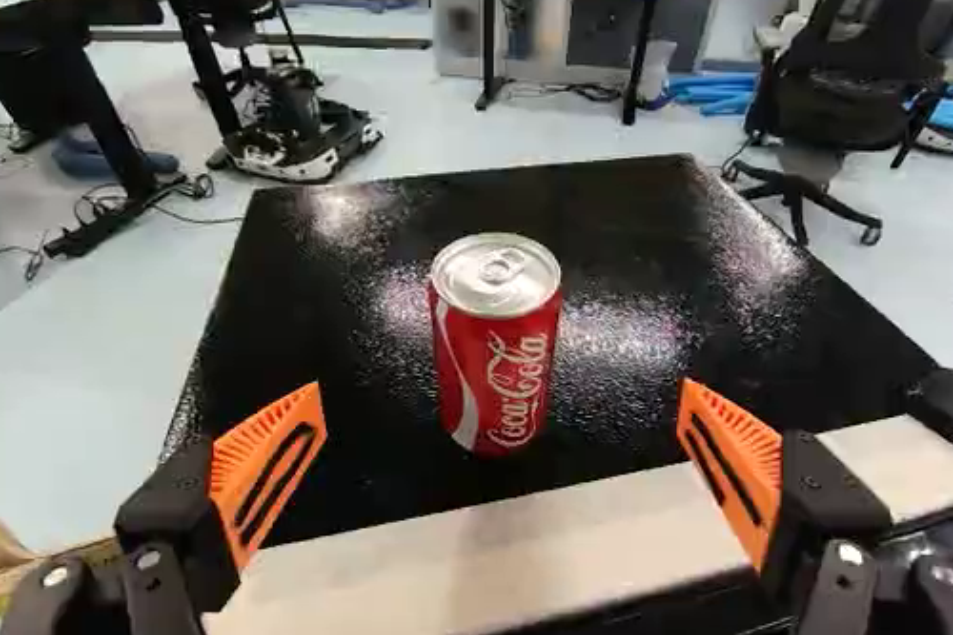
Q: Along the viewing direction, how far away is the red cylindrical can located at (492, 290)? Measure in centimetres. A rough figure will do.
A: Its depth is about 18 cm.
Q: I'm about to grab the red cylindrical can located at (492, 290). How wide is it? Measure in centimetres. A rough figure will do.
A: 5 cm
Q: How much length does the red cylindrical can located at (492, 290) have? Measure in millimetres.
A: Roughly 112 mm at its longest.
